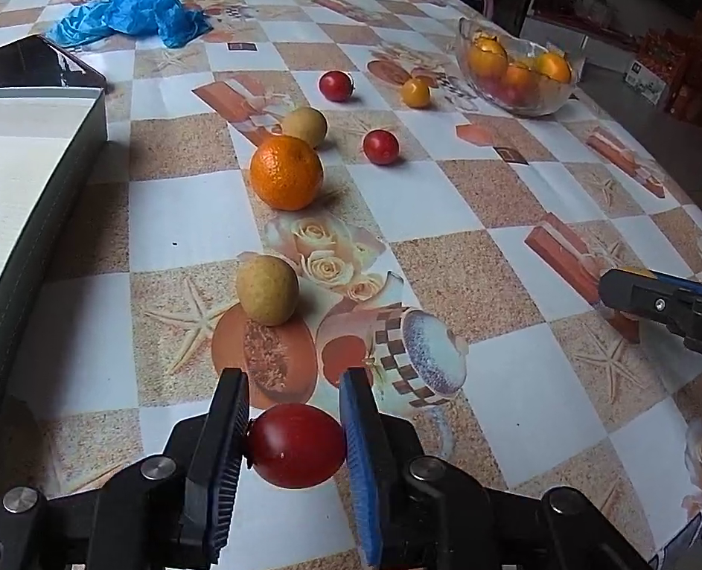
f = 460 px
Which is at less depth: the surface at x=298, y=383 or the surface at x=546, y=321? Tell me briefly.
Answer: The surface at x=298, y=383, by the look of it.
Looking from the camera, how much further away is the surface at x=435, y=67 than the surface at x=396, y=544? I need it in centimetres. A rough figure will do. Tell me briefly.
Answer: 35 centimetres, approximately.
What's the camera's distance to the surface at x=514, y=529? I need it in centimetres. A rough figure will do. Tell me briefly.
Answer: 7 centimetres from the camera.
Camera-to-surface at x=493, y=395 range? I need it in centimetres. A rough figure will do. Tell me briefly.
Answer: 19 centimetres from the camera.
